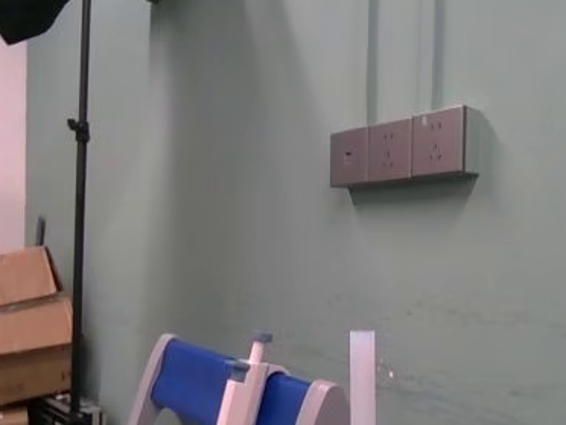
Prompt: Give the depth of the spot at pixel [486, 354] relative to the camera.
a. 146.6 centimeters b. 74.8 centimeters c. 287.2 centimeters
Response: b.

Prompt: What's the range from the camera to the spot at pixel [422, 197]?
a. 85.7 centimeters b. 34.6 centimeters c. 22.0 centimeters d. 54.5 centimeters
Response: a.

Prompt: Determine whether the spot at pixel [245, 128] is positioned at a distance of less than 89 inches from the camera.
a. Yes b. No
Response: a.

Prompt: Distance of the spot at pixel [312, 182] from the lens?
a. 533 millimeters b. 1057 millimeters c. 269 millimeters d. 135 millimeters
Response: b.

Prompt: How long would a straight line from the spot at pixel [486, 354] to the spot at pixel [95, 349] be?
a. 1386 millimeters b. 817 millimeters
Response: a.

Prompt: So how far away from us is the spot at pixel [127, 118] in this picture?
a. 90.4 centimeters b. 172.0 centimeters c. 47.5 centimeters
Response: b.

